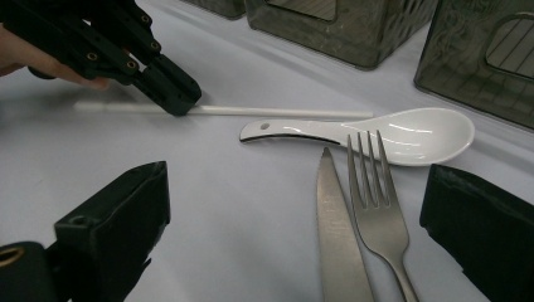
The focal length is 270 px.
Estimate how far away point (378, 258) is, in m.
0.128
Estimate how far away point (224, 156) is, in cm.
18.3
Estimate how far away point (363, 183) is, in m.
0.154
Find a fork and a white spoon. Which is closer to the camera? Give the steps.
Fork: at (383, 230), depth ≈ 13.5 cm
White spoon: at (427, 134), depth ≈ 15.6 cm
Comparison: 13.5 < 15.6
Answer: fork
